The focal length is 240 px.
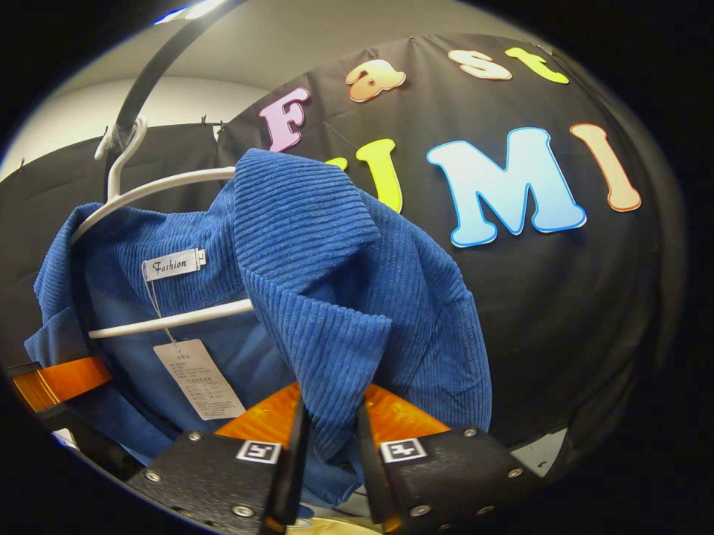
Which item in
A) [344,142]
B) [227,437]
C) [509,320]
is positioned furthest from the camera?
[344,142]

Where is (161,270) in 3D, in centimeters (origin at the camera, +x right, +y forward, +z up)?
(-13.1, 12.1, -0.1)

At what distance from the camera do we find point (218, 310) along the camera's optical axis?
5.06 inches

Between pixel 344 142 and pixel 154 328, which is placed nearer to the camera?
pixel 154 328

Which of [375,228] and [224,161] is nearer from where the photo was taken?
[375,228]

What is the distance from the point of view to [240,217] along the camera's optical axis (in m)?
0.098

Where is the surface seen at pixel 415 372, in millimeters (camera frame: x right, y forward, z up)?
(37, 127, -71)

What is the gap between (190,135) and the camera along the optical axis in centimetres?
89.9

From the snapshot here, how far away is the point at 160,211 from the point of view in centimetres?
76.2

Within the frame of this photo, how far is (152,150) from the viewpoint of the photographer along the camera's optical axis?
0.721m

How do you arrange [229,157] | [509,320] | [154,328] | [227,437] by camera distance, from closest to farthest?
[227,437], [154,328], [509,320], [229,157]

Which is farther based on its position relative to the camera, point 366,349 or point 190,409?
point 190,409

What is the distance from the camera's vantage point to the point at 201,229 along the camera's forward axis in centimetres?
14.0

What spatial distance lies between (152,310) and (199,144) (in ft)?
4.481

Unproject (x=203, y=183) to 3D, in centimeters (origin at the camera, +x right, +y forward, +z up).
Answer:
(-75.0, 94.1, 48.6)

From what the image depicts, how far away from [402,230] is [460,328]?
0.071m

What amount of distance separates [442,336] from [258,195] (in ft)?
0.426

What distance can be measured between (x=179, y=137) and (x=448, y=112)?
4.312ft

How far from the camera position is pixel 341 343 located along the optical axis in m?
0.096

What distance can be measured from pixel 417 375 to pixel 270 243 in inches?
4.64

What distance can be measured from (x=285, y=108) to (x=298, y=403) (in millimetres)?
1162

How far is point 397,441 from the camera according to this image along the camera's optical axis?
0.198 feet

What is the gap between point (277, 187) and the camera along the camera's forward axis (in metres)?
0.101
